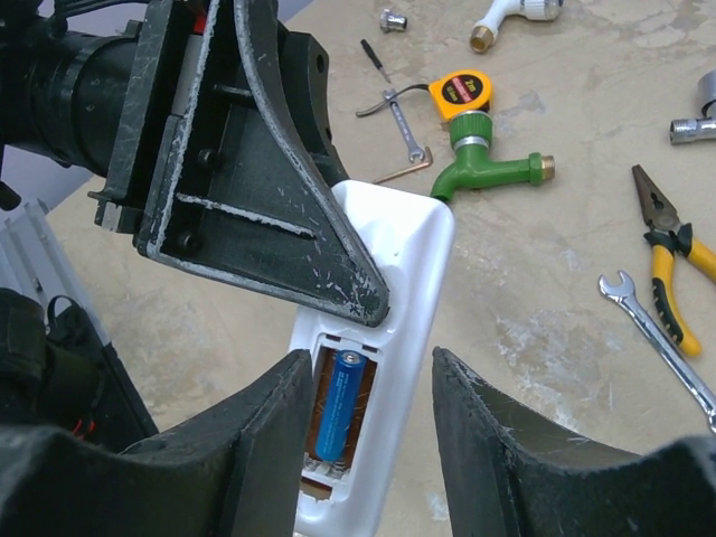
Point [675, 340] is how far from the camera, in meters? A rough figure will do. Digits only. 0.32
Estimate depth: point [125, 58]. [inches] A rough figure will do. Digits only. 7
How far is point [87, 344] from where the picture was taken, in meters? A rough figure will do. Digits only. 0.48
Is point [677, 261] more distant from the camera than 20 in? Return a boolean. False
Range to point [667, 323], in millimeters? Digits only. 327
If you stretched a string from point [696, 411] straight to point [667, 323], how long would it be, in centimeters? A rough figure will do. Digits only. 6
